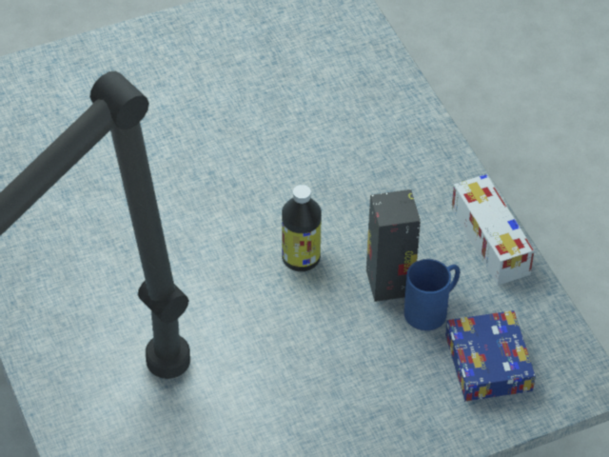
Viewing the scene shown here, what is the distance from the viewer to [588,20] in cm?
474.6

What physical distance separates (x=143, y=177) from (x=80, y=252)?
0.608 m

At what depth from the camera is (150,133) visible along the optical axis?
351.8 centimetres

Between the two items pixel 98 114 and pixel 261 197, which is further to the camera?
pixel 261 197

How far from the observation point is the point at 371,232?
3.193 m

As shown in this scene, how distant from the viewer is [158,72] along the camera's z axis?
3621 millimetres

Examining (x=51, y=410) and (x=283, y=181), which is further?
(x=283, y=181)

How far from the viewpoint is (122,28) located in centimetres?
370.0

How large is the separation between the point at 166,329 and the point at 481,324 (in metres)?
0.540

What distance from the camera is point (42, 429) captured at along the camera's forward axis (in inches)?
121.63

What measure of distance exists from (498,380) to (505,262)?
24.1 cm

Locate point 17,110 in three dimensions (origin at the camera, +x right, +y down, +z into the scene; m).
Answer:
(-0.546, -0.224, 3.553)

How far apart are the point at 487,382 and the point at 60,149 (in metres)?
0.895

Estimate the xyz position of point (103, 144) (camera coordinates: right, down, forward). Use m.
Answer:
(-0.378, -0.158, 3.500)

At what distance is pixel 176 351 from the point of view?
3.133 metres

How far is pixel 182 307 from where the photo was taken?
3.038m

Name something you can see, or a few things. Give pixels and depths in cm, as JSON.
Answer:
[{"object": "mug", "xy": [428, 293], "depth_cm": 314.7}]
